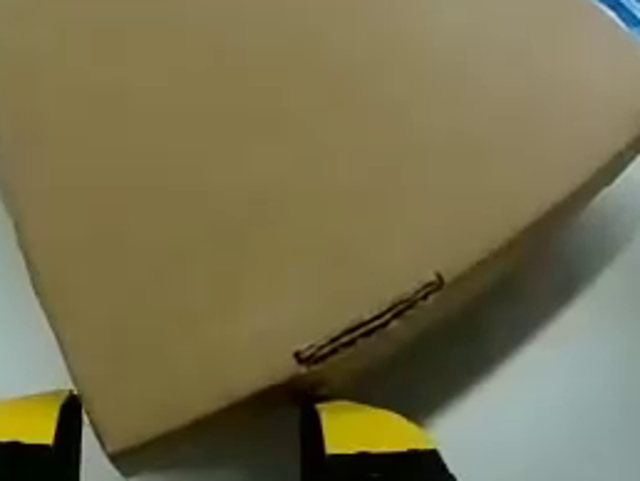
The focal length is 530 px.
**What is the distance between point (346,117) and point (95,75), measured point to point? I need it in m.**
Roughly 0.068m in a straight line.

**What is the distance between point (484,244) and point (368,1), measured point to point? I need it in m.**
Roughly 0.097m in a straight line.

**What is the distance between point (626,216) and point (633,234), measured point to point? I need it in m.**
Roughly 0.013m in a straight line.

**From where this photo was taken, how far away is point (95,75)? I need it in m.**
Its depth is about 0.123m.

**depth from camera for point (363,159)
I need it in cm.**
That's 13.2cm.

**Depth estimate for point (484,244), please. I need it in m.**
Approximately 0.130m.

